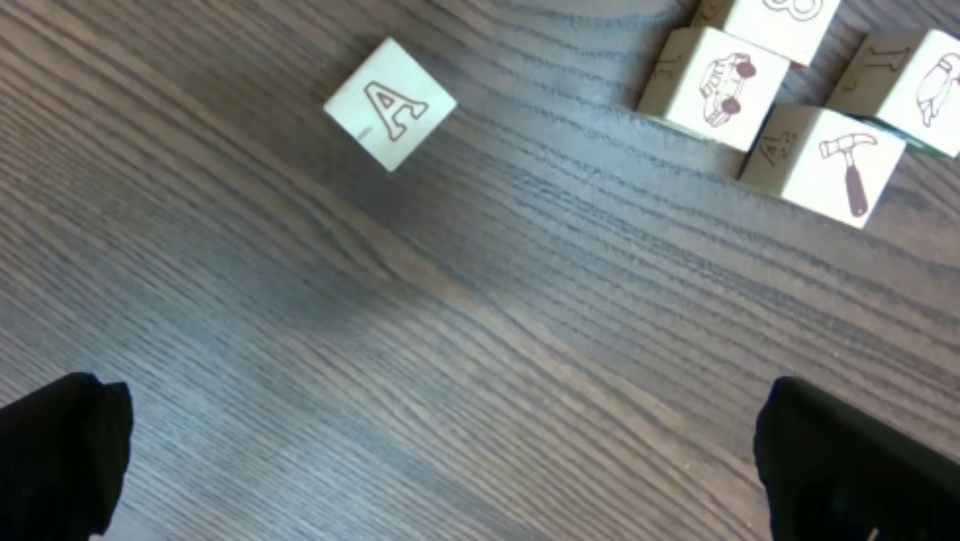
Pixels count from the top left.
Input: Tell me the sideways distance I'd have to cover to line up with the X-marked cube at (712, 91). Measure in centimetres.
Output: Right 9.0 cm.
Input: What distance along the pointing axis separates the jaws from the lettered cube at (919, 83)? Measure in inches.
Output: 4.7 in.
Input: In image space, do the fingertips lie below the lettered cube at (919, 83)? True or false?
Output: True.
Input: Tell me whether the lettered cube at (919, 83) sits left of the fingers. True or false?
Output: False.
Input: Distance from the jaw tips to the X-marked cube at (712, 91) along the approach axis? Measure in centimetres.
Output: 11.7 cm.
